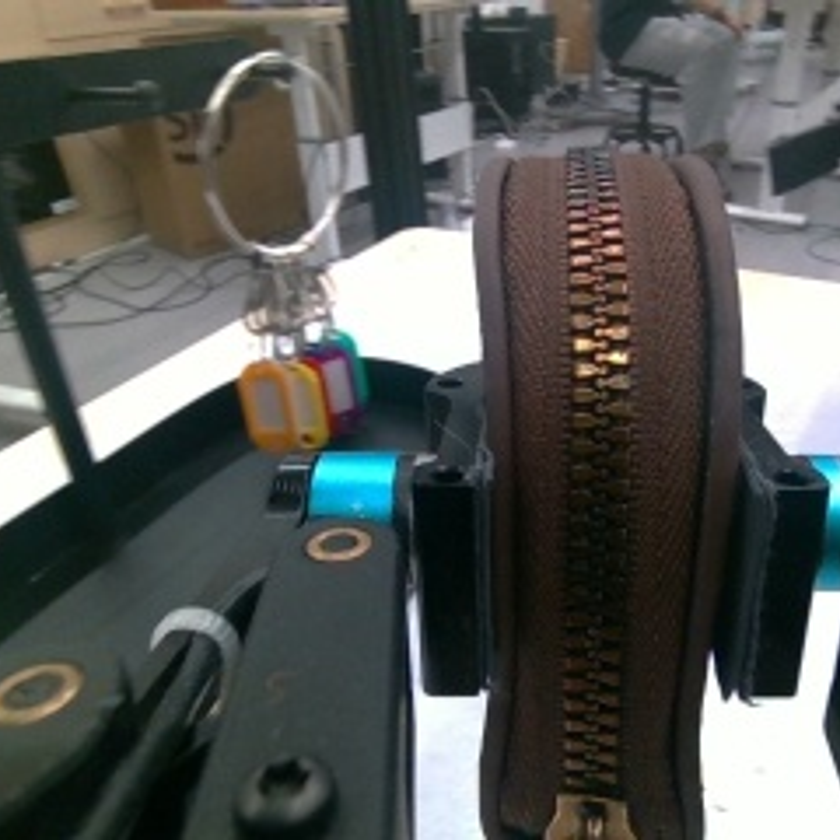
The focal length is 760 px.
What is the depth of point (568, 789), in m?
0.09
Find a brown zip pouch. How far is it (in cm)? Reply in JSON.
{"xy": [607, 274], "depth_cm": 8.3}
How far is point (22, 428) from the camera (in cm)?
164.9
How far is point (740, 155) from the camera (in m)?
3.19
